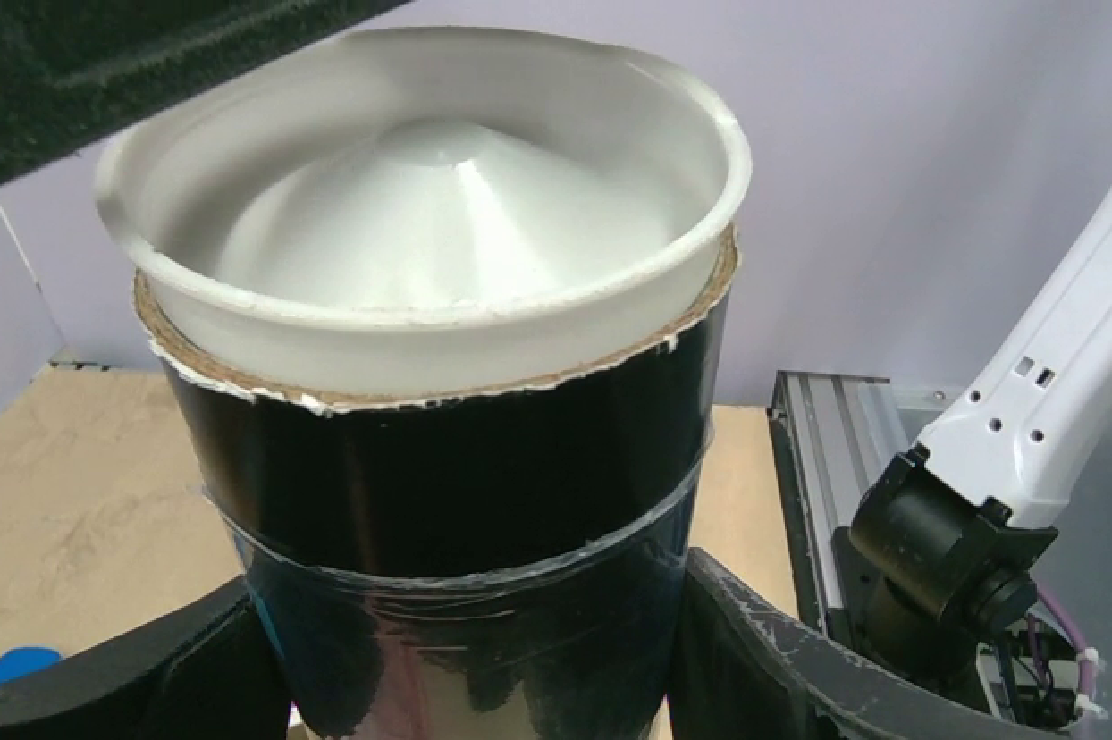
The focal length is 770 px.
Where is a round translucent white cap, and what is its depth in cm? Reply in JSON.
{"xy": [417, 218], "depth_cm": 8.5}
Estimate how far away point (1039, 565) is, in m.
0.533
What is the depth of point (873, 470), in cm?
61.3
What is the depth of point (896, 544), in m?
0.398
